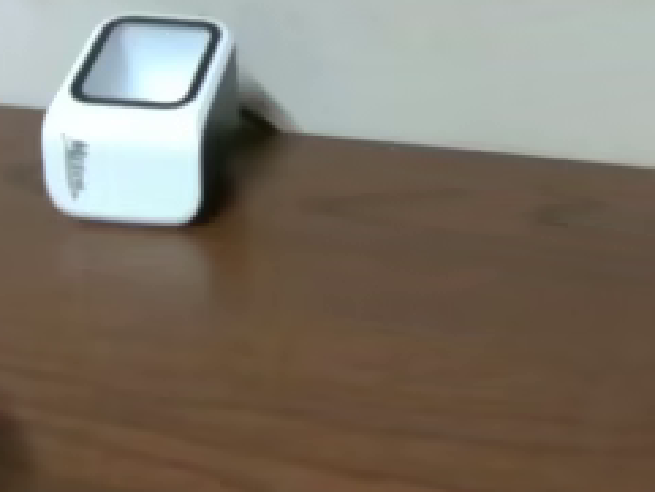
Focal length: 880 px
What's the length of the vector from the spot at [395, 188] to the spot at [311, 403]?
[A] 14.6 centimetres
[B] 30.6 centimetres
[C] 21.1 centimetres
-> C
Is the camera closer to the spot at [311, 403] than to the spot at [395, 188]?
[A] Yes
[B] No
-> A
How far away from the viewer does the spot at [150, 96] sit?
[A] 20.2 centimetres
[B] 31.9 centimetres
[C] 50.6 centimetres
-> C
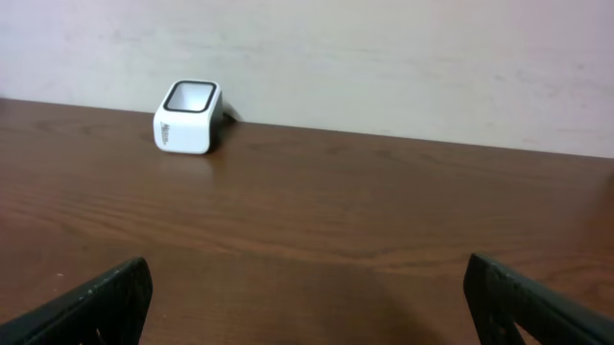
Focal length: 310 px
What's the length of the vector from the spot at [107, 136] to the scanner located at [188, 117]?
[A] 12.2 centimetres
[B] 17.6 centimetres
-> B
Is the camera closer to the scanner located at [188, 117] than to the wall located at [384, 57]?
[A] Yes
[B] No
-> A
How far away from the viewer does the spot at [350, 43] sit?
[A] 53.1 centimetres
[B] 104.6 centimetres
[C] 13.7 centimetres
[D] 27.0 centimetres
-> A
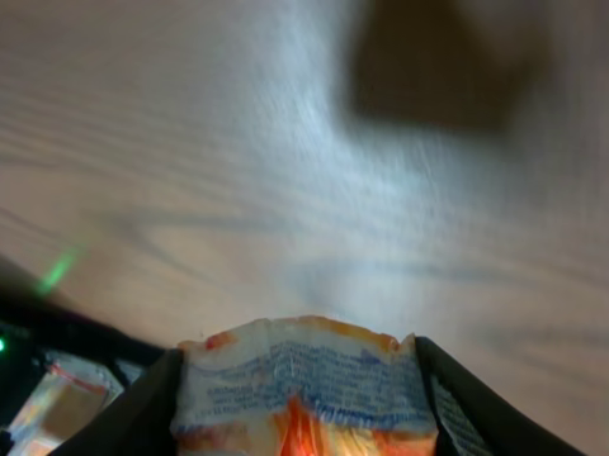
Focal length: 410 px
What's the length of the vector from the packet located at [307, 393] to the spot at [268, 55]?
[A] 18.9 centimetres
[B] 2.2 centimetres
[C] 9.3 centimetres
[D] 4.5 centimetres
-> C
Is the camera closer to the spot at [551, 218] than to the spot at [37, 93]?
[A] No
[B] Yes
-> B
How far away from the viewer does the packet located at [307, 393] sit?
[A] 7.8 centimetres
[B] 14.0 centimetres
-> A
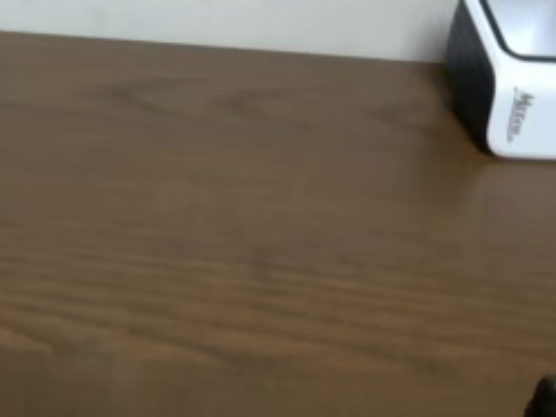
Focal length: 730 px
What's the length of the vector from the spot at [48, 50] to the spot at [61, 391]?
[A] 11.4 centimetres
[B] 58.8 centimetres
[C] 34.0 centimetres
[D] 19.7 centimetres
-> C
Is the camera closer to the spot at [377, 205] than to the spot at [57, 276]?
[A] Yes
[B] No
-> B
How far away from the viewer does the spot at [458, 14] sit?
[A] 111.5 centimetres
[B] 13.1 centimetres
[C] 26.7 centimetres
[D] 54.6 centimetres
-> D
